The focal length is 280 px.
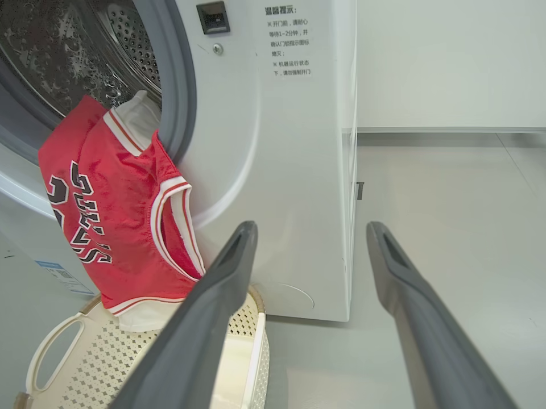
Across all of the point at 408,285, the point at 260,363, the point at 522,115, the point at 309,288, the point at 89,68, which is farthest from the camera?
the point at 522,115

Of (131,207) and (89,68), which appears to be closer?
(131,207)

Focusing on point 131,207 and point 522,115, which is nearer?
point 131,207

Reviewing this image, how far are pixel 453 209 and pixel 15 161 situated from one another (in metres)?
0.767

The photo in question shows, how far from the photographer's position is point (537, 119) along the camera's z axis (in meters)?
0.653

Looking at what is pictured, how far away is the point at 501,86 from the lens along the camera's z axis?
0.628 meters

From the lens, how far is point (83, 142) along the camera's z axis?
0.334 m

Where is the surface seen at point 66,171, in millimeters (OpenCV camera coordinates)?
(-231, -38, 332)

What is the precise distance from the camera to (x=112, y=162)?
0.311 m

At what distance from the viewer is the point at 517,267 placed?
1.532ft

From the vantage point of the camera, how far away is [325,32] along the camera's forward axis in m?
0.173

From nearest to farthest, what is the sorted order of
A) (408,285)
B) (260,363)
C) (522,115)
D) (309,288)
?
(408,285), (260,363), (309,288), (522,115)

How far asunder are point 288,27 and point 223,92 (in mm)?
80

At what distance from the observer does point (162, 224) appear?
0.334 meters

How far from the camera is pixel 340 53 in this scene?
0.633 feet

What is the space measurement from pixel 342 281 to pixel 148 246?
24.3 centimetres

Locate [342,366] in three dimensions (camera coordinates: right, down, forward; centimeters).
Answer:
(10.2, 23.9, 40.3)

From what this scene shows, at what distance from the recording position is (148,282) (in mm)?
387

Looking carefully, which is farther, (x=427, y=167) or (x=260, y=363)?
(x=427, y=167)

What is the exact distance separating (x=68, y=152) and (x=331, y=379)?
1.461ft

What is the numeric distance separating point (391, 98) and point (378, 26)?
0.181 meters

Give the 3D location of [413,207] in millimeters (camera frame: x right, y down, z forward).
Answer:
(327, 6, 625)

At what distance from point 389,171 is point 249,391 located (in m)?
0.639
